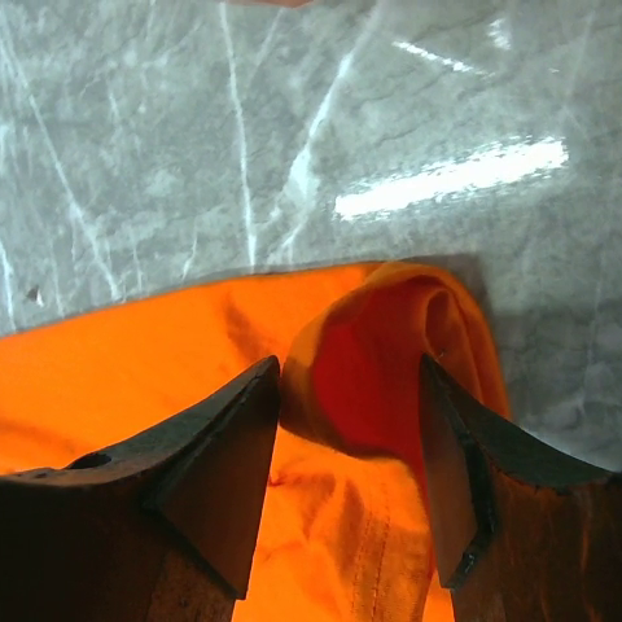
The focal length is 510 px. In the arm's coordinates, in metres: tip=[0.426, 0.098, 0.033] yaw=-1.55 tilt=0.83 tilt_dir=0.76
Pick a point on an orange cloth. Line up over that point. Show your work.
Orange cloth: at (46, 395)
Where the gripper would land: (347, 371)
Gap right in the picture ~ -0.262 m
Gap up in the picture ~ -0.091 m
Picture right, in the arm's axes = (cos(yaw), sin(yaw)) = (cos(-1.55), sin(-1.55)) = (0.021, -1.000)
Picture up, in the arm's axes = (-sin(yaw), cos(yaw)) = (1.000, 0.021)
Move = gap right * picture right + gap up * picture up = -0.262 * (0.021, -1.000) + (-0.091) * (1.000, 0.021) = (-0.097, 0.260) m
New position = tip + move = (0.426, 0.098) + (-0.097, 0.260) = (0.329, 0.358) m
Length of the move = sqrt((-0.097)**2 + 0.260**2) = 0.278 m
Lined up already (within 0.02 m)? 0.278 >= 0.02, so no
